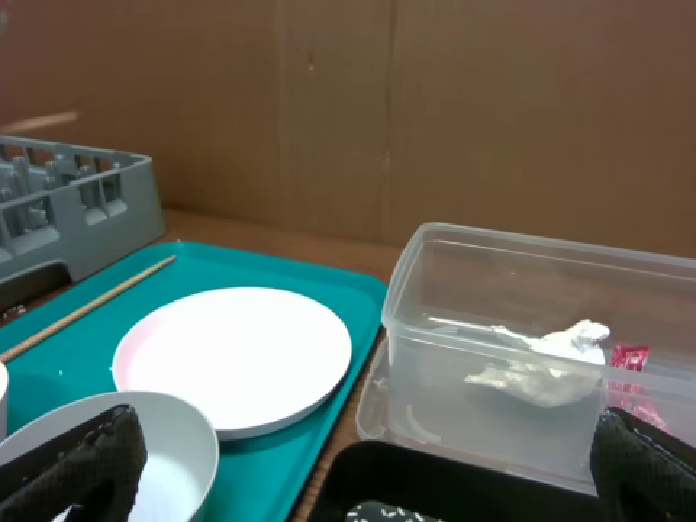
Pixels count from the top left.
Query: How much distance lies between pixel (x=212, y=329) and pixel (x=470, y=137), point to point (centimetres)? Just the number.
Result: 36
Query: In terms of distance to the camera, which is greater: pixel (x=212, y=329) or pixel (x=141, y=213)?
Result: pixel (x=141, y=213)
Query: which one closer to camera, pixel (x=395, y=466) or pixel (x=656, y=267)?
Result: pixel (x=395, y=466)
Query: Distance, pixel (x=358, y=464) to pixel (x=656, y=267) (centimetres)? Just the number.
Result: 31
